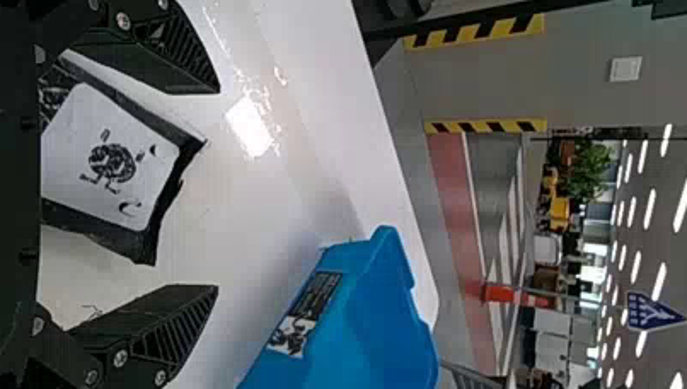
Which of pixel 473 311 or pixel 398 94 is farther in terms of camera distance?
pixel 473 311

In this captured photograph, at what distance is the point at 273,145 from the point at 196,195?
9.3cm

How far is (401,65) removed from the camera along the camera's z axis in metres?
2.29

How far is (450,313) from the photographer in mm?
3550

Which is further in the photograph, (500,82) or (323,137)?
(500,82)

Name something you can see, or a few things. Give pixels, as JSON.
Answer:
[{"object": "packet", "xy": [111, 161]}]

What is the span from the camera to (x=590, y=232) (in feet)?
28.16

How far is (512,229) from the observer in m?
6.23

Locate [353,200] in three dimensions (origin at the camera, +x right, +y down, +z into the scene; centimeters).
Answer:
(1.3, 0.7, 47.0)

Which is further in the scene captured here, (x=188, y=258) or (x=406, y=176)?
(x=406, y=176)

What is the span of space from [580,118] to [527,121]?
28.4 centimetres

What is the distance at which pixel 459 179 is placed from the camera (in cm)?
360.9

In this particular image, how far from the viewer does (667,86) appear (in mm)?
1821

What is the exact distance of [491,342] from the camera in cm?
544.7

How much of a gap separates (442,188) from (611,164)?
27.545 feet

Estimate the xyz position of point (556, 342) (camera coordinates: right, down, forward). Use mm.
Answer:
(3704, 2567, 6331)

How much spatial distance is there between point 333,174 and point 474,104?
2186 mm

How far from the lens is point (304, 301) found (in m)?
0.36
